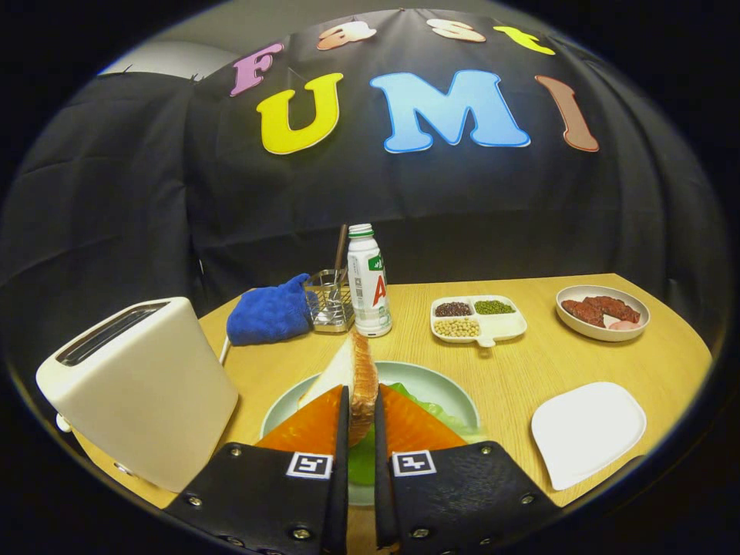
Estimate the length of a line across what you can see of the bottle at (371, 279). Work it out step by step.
Physical size ≈ 5.8 cm
Endpoints: (348, 283), (385, 278)
Size in the image = sqrt((385 - 348)^2 + (283 - 278)^2) = 37 px
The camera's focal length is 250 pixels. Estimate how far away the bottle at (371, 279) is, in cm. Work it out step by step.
Distance from the camera = focal length * physical size / size in the image = 250 * 5.8 / 37 = 39.2 cm
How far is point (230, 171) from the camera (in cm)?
68.3
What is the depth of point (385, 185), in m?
0.572
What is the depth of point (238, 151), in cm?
65.3
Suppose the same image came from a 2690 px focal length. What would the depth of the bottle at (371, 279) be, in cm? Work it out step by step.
Distance from the camera = focal length * physical size / size in the image = 2690 * 5.8 / 37 = 421.7 cm
